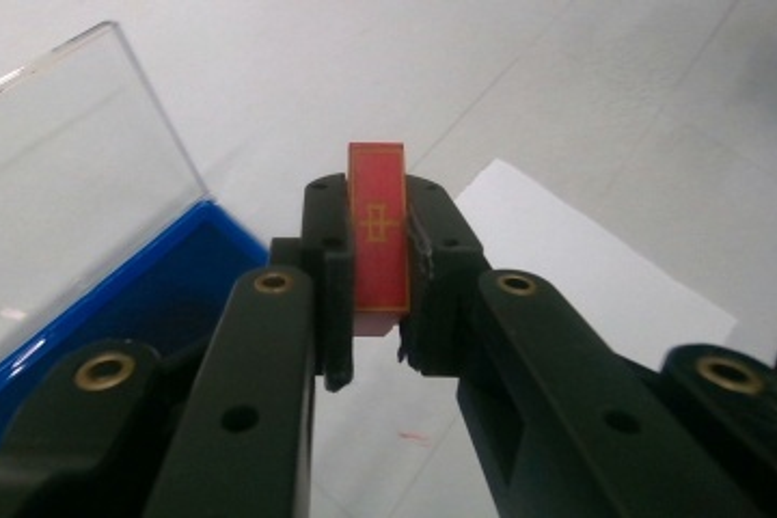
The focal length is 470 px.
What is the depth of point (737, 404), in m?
0.058
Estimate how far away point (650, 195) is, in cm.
26.5
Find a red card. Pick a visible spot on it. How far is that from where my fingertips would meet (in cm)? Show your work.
Where the fingertips would meet: pixel (357, 238), depth ≈ 10.8 cm
Red card: pixel (376, 158), depth ≈ 10.5 cm
Ahead = object depth - fingertip depth = 10.5 - 10.8 = -0.3 cm
Right of the fingertips ≈ 0.4 cm
Down from the fingertips ≈ -1.8 cm
Straight-line distance = √(ahead² + right² + down²) = √((-0.3)² + 0.4² + (-1.8)²) = 1.9 cm
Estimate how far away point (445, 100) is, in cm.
28.3
